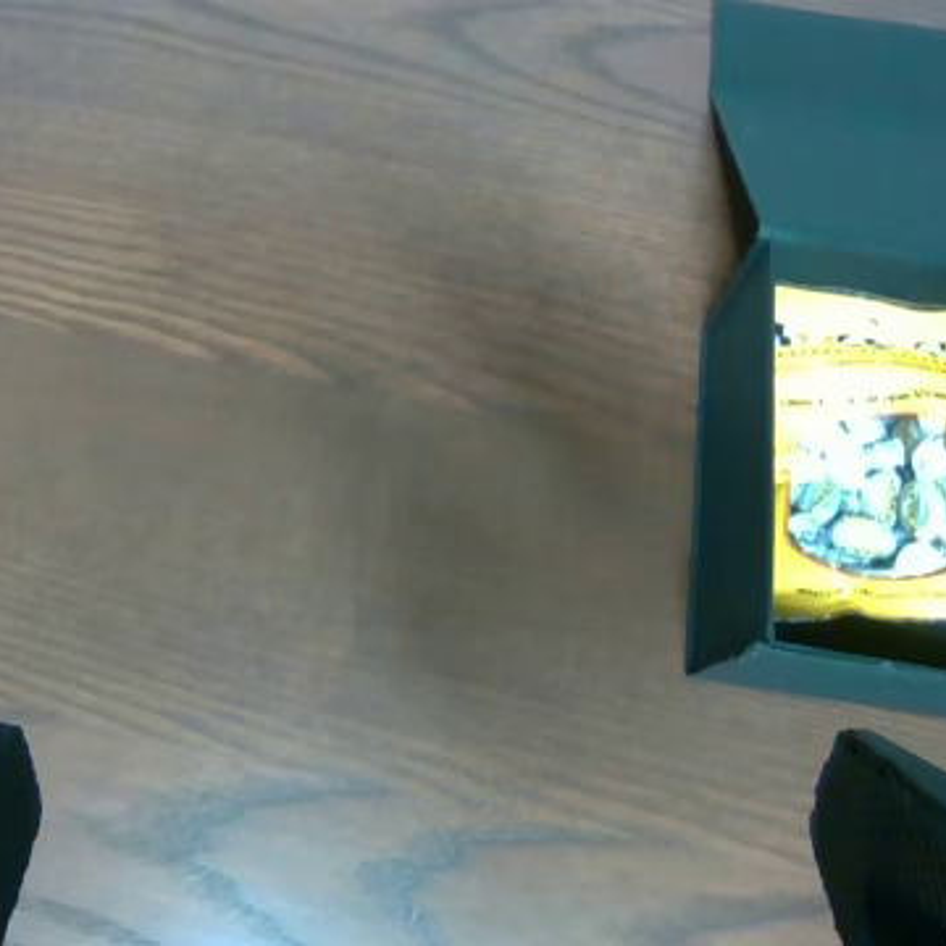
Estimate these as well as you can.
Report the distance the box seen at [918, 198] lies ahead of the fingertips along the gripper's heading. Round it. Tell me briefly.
14 inches more.
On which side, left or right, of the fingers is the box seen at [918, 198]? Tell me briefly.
Looks like right.
